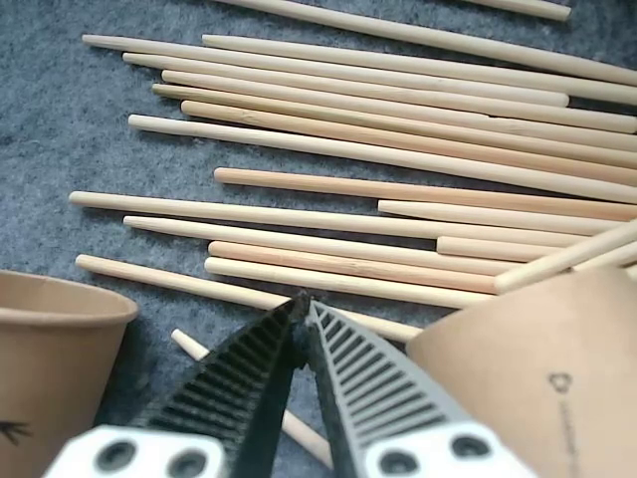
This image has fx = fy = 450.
Please tell me whether the plain-sided cup at [537, 368] or the spot at [470, 284] is farther from the camera.
spot at [470, 284]

Please tell me whether the printed cup at [50, 368] or the spot at [480, 202] is farther from the camera.
spot at [480, 202]

Please tell me whether the spot at [61, 175] or the spot at [476, 83] is farther from the camera.
spot at [61, 175]

Please tell me whether the spot at [605, 283] or the spot at [424, 266] is farther from the camera.
spot at [424, 266]

distance camera the spot at [180, 331]
In m, please.
0.158

How long would a straight line from the plain-sided cup at [537, 368] to the printed cup at [50, 368] be? In m, please.
0.115

distance from the spot at [61, 175] to the spot at [605, 283]? In m, please.
0.191

